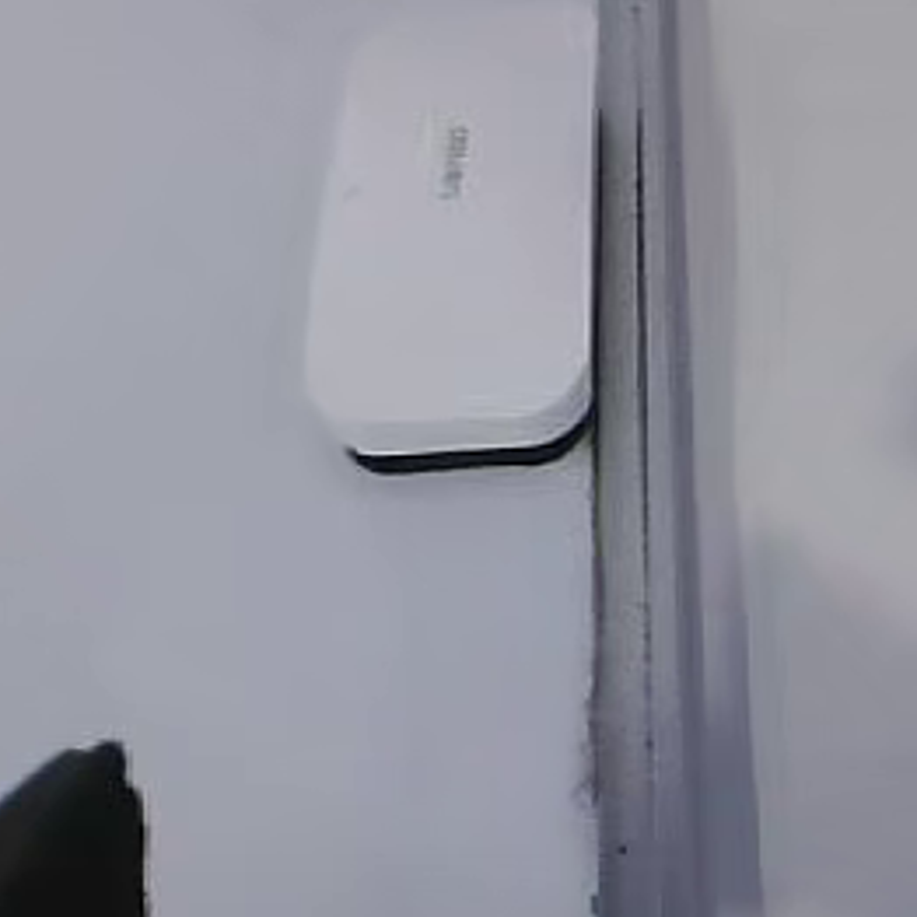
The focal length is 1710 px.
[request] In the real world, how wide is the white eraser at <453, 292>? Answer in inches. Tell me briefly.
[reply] A grasp on the white eraser at <453, 292> requires a jaw opening of about 2.4 inches.
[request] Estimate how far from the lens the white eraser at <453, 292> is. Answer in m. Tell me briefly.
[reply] Seen from the camera, the white eraser at <453, 292> lies at a depth of 0.360 meters.
